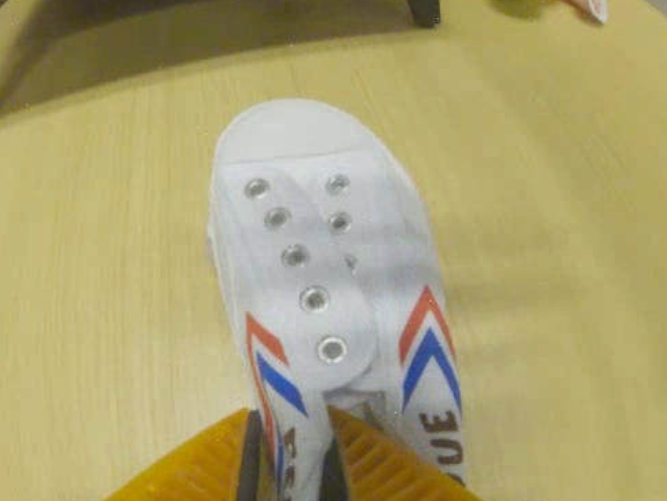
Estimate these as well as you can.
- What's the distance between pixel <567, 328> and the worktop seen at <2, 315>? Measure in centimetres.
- That's roughly 25.9cm.
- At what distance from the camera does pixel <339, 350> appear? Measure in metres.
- The camera is 0.129m from pixel <339, 350>.
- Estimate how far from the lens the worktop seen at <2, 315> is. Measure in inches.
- 6.5in, roughly.
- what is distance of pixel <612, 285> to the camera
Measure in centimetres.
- Its depth is about 18.3cm.
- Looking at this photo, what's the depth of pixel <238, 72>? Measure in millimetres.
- 247mm from the camera.
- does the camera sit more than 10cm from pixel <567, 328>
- yes
